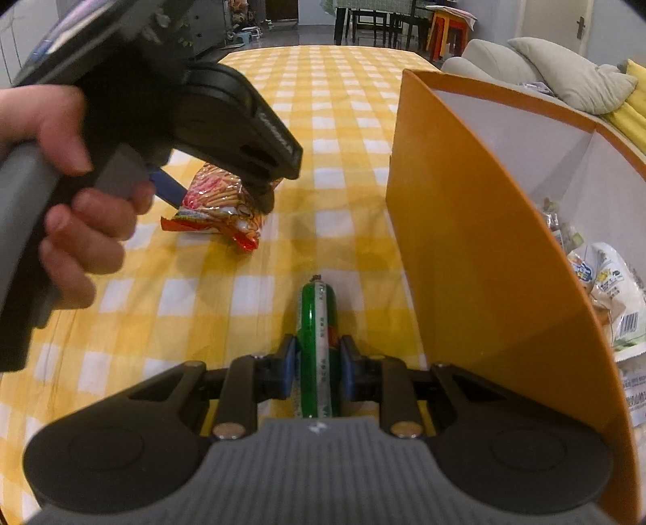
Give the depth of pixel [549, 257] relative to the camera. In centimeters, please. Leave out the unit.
6.8
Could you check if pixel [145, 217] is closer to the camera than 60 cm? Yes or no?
Yes
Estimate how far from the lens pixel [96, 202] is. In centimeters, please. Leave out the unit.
9.2
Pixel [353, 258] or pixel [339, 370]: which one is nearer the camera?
pixel [339, 370]
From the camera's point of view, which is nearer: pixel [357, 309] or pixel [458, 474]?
pixel [458, 474]
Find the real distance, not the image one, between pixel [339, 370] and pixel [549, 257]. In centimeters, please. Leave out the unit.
9.2
